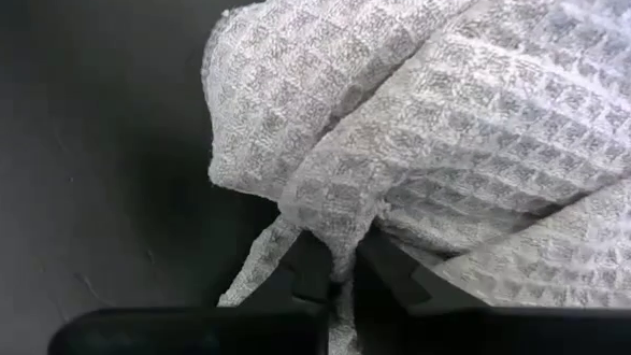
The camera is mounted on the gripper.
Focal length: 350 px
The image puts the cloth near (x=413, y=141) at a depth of 3.3 inches.
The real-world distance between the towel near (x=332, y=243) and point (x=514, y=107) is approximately 2.1 inches.
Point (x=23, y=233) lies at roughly 4.0 inches from the camera.
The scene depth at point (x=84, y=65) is 3.8 inches.
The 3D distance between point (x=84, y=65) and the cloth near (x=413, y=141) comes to 3.6 inches.
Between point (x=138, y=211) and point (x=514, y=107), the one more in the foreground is point (x=514, y=107).
